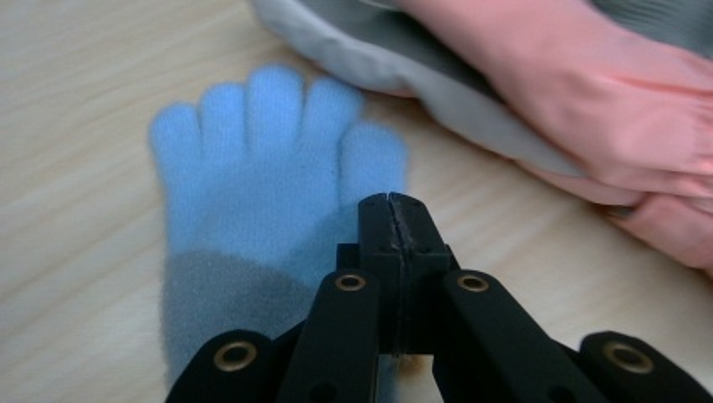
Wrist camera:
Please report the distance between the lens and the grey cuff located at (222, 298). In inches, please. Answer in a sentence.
That's 3.8 inches.

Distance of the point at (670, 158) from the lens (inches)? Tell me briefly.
Maybe 3.4 inches.

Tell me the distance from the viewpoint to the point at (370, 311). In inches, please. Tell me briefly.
About 2.5 inches from the camera.

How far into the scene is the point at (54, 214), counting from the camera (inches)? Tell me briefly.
Estimated at 4.8 inches.

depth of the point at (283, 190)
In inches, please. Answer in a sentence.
The depth is 4.1 inches.

